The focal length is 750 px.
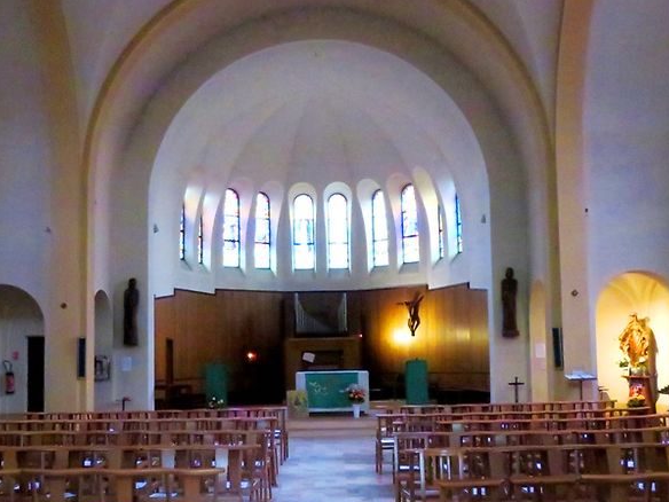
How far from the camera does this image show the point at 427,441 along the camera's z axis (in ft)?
22.8

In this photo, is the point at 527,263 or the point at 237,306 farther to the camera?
the point at 237,306

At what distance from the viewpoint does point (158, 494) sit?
5596 mm

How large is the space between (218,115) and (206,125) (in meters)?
0.37

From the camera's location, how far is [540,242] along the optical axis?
1380 cm

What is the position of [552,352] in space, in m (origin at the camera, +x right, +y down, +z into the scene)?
(3.62, 1.69, 12.56)

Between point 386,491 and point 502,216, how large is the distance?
7972mm

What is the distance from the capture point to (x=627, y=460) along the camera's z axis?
5.89 meters

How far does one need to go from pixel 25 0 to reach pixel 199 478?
10.4 metres

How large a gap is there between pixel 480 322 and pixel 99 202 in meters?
8.49

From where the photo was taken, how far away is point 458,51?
48.5ft

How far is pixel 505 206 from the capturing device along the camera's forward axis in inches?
585

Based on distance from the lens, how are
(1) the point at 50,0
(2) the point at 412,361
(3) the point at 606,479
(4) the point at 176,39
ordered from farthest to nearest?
(2) the point at 412,361 → (4) the point at 176,39 → (1) the point at 50,0 → (3) the point at 606,479

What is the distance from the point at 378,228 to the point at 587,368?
992cm

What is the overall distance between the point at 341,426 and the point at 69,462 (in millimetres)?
8747

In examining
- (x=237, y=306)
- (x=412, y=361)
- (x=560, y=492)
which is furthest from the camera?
(x=237, y=306)

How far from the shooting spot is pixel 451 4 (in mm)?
13392

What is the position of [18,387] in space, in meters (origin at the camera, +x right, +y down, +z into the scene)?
(-6.11, 2.65, 14.29)

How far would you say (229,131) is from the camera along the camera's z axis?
18971 mm

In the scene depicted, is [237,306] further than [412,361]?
Yes

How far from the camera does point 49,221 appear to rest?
13015 mm

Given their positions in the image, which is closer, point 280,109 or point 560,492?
point 560,492

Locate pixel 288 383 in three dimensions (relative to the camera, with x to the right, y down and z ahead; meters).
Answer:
(-1.19, 3.38, 19.01)
